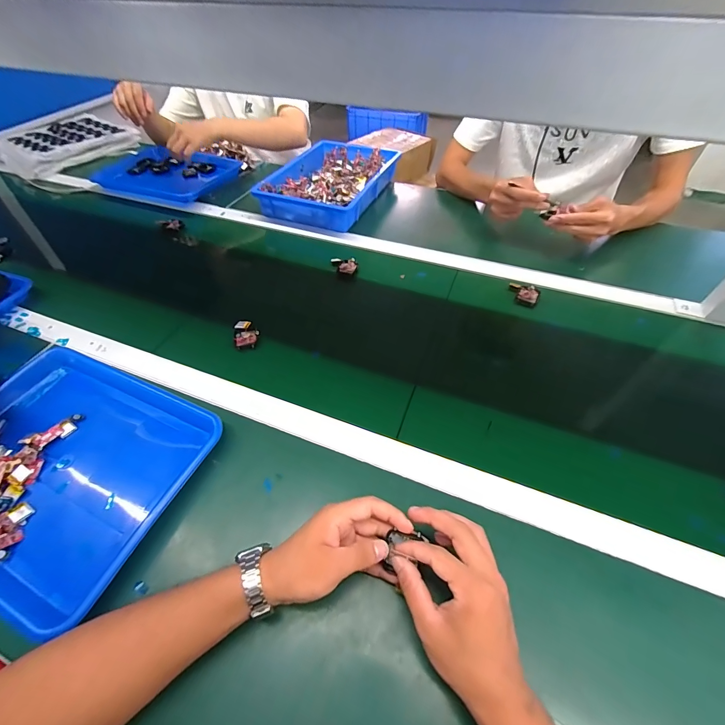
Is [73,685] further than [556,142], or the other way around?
[556,142]

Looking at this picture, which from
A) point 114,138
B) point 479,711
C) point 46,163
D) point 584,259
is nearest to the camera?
point 479,711

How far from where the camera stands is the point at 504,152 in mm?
860

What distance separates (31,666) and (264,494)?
0.22 meters

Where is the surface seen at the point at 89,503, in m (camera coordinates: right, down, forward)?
(-0.310, 0.159, 0.397)

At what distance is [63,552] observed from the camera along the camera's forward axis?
371 millimetres

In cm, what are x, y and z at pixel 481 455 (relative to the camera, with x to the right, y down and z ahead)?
(15.5, 12.0, 46.7)

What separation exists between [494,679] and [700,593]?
0.813 ft

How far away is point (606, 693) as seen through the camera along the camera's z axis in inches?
12.43

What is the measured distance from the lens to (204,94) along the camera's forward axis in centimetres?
96.6

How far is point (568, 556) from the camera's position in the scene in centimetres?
37.5

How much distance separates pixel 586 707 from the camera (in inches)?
12.28

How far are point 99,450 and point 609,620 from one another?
0.59m

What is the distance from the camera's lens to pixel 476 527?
1.071 ft

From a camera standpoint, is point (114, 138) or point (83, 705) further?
point (114, 138)

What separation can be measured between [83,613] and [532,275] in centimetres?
77.5

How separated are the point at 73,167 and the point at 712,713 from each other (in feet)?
5.04

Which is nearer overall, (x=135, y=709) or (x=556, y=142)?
(x=135, y=709)

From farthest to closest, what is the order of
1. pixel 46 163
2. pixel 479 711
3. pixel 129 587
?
pixel 46 163
pixel 129 587
pixel 479 711

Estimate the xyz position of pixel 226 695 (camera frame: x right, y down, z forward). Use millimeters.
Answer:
(-116, 285, 307)

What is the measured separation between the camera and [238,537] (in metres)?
0.39

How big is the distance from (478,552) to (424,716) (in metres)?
0.14

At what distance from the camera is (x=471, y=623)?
0.27m
